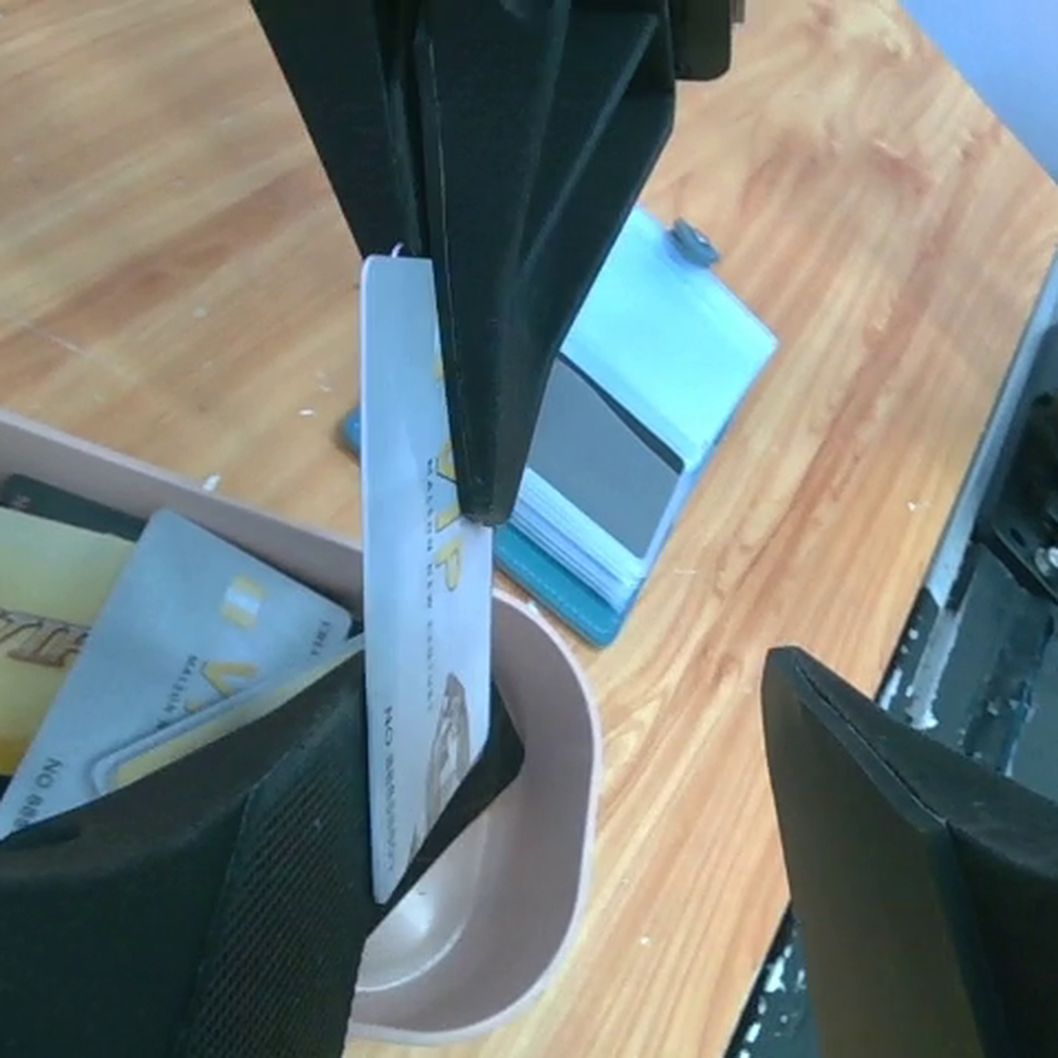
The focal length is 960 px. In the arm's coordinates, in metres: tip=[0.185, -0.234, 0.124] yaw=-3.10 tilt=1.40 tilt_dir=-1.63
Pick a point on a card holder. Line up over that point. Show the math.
Card holder: pixel (463, 953)
Going straight down, the gripper lands at: (360, 805)
Gap right in the image ≈ 0.027 m
Gap up in the image ≈ -0.033 m
Image right, in the arm's axes = (cos(yaw), sin(yaw)) = (cos(-3.10), sin(-3.10)) = (-0.999, -0.042)
Image up, in the arm's axes = (-sin(yaw), cos(yaw)) = (0.042, -0.999)
Move = gap right × image right + gap up × image up = 0.027 × (-0.999, -0.042) + (-0.033) × (0.042, -0.999) = (-0.028, 0.032) m
Goal = tip + move = (0.185, -0.234) + (-0.028, 0.032) = (0.157, -0.202) m
Length of the move = √((-0.028)² + 0.032²) = 0.043 m
Lined up already (within 0.02 m)? 0.043 ≥ 0.02, so no
